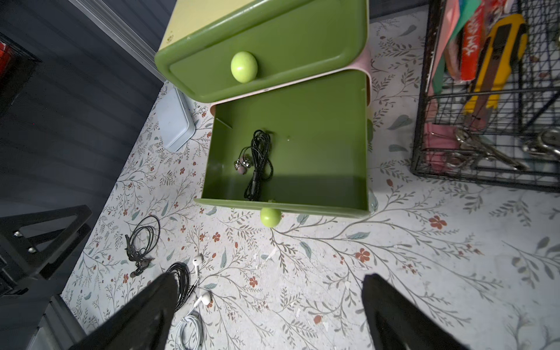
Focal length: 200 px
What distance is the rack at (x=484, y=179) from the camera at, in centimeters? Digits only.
21.8
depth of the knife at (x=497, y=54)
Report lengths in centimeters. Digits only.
24.0
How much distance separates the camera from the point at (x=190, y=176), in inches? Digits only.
18.1
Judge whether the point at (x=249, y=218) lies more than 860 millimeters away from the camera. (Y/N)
N
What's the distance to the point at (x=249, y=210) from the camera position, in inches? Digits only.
13.9
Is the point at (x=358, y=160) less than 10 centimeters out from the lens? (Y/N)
N
